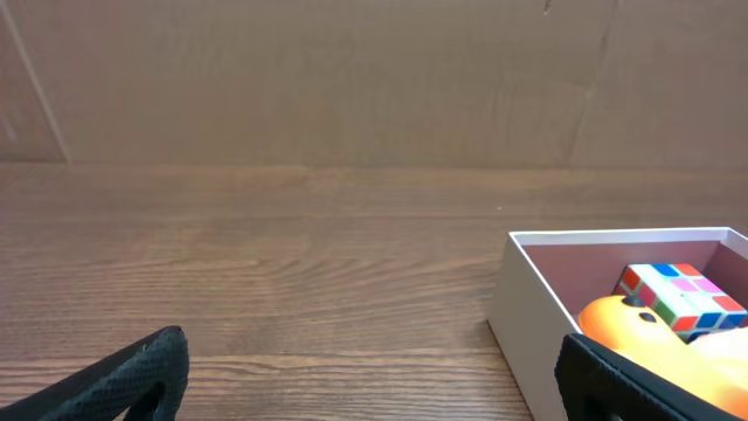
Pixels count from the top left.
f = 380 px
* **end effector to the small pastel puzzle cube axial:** 0.141 m
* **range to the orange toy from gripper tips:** 0.225 m
